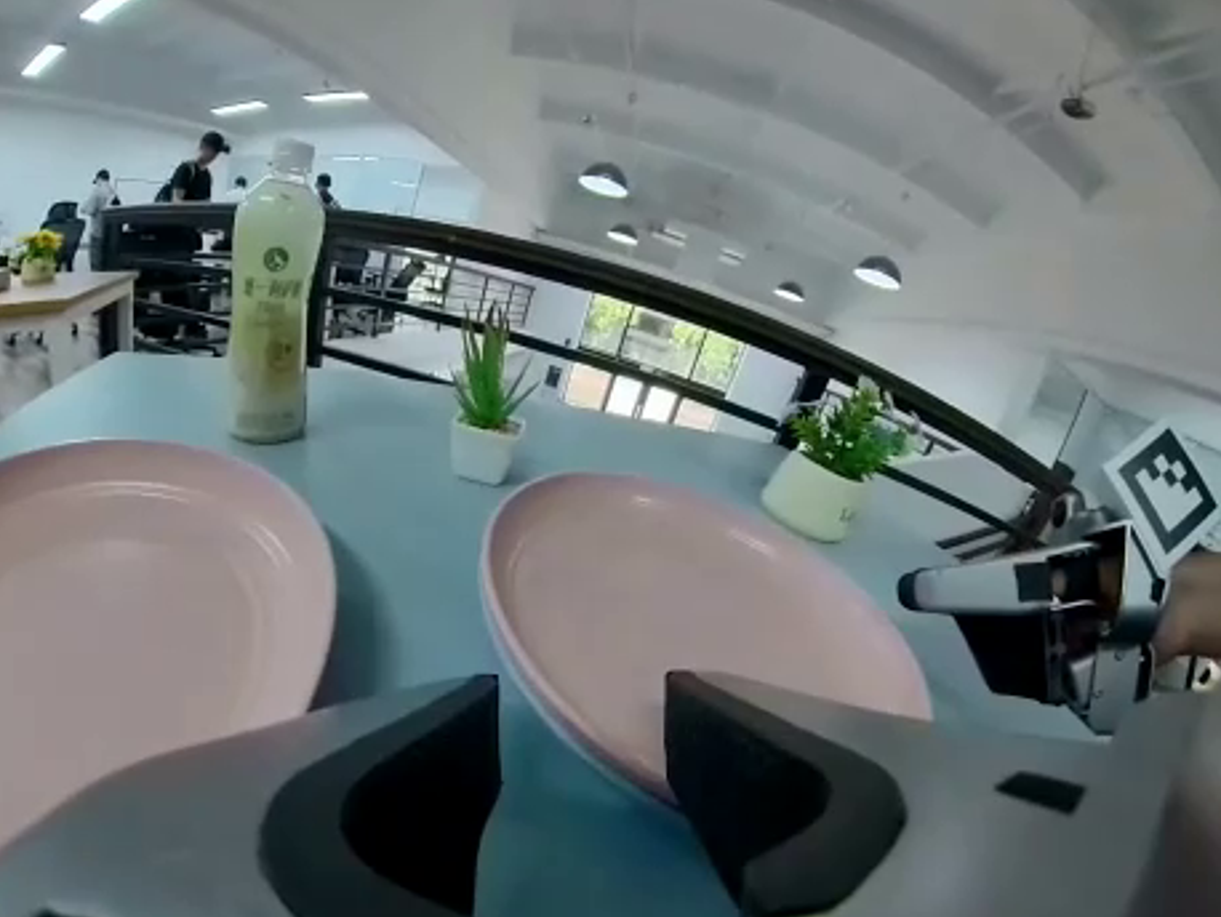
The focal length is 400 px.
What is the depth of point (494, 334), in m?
0.275
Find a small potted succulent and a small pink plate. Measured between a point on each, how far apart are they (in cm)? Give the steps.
Small potted succulent: pixel (489, 427), depth ≈ 29.8 cm
Small pink plate: pixel (611, 585), depth ≈ 22.6 cm
Offset across the image ≈ 13.1 cm
Depth offset = 29.8 - 22.6 = 7.2 cm
Straight-line distance = √(offset across the image² + depth offset²) = √(13.1² + 7.2²) = 14.9 cm
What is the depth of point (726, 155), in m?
3.937
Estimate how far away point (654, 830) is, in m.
0.109
